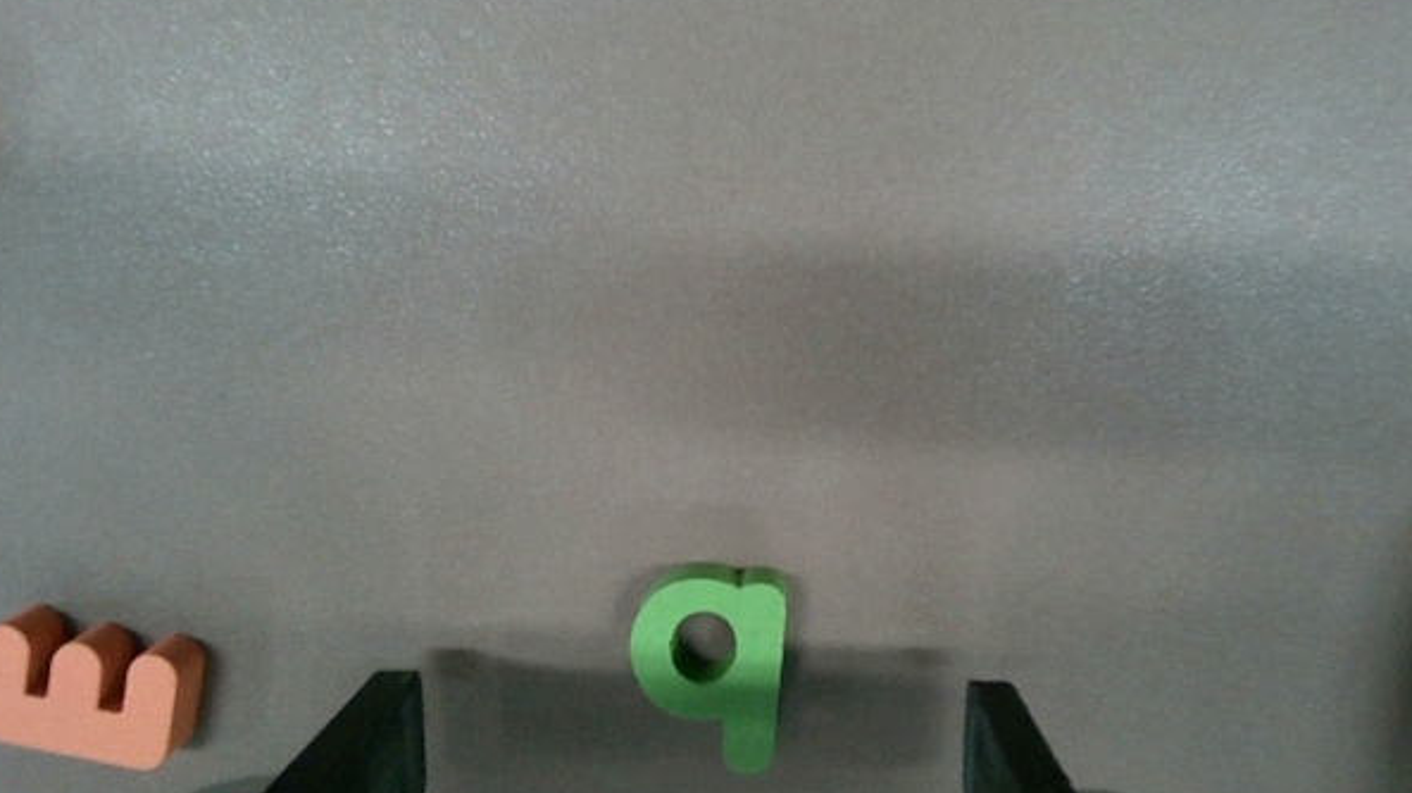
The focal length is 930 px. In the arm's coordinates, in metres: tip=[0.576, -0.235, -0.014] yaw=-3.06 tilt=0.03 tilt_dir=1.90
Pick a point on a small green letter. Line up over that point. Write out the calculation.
Small green letter: at (736, 687)
Spot straight below the gripper: (694, 723)
Offset right in the picture ≈ 0.007 m
Offset up in the picture ≈ 0.013 m
Picture right, in the arm's axes = (cos(yaw), sin(yaw)) = (cos(-3.06), sin(-3.06)) = (-0.997, -0.082)
Picture up, in the arm's axes = (-sin(yaw), cos(yaw)) = (0.082, -0.997)
Move = offset right · picture right + offset up · picture up = 0.007 · (-0.997, -0.082) + 0.013 · (0.082, -0.997) = (-0.006, -0.014) m
Target = tip + move = (0.576, -0.235) + (-0.006, -0.014) = (0.570, -0.249) m
Length of the move = √((-0.006)² + (-0.014)²) = 0.015 m
Lined up before moving (within 0.02 m)? 0.015 < 0.02, so yes
